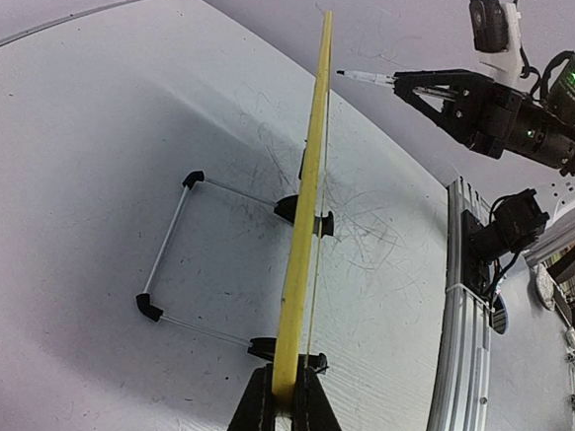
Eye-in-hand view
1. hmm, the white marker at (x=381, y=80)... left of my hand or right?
right
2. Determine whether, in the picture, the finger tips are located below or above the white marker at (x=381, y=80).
below
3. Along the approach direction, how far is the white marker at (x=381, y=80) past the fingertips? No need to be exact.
0.24 m
